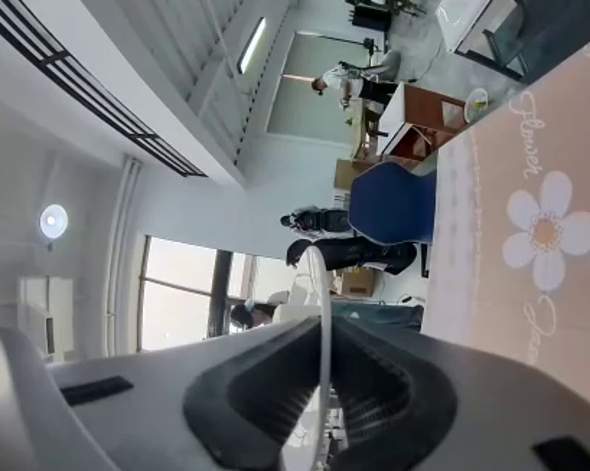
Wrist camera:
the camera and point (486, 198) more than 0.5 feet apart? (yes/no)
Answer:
Yes.
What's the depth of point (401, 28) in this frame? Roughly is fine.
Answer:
Roughly 10 feet.
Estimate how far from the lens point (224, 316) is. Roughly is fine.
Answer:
Roughly 13 feet.
